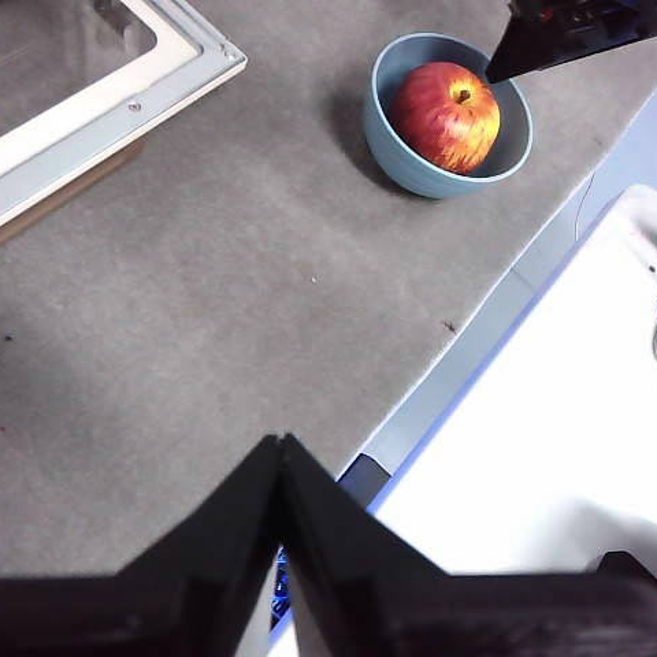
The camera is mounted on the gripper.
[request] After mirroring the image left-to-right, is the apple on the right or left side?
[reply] left
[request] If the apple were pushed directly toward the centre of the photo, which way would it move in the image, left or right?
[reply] left
